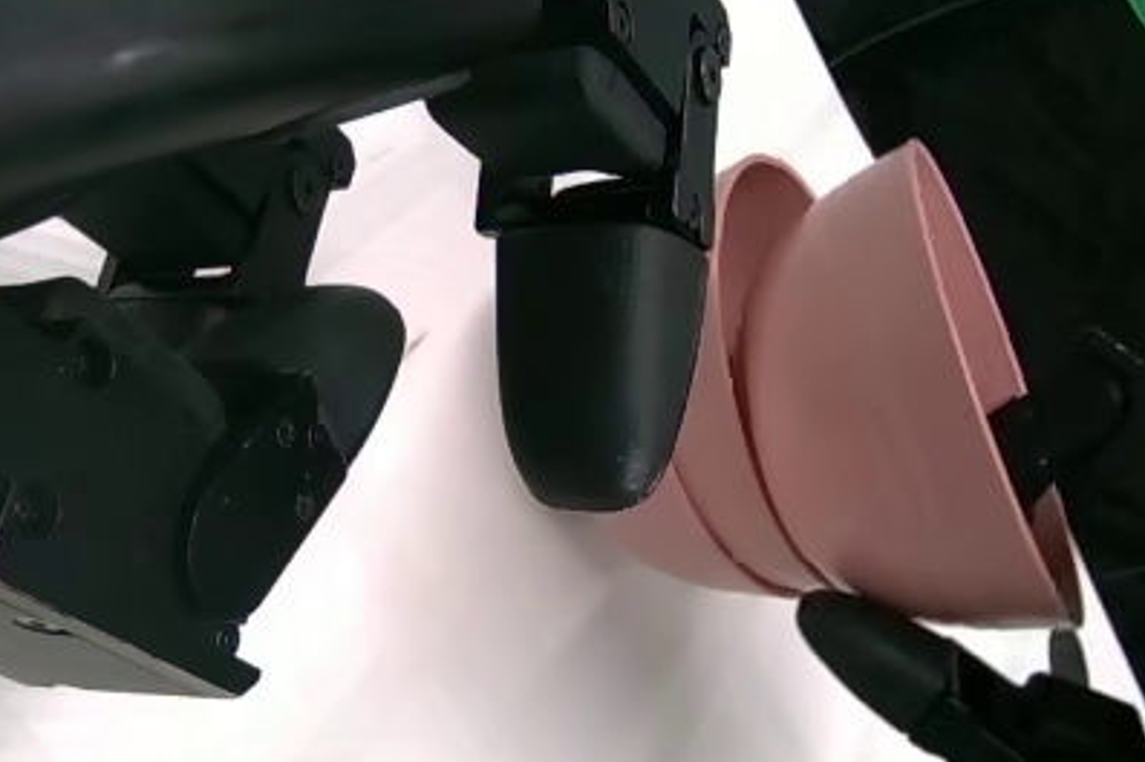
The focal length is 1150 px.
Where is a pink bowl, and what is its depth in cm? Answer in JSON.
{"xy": [878, 359], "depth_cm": 25.1}
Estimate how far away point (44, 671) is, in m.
0.10
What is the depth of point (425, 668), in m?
0.28
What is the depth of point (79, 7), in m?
0.06
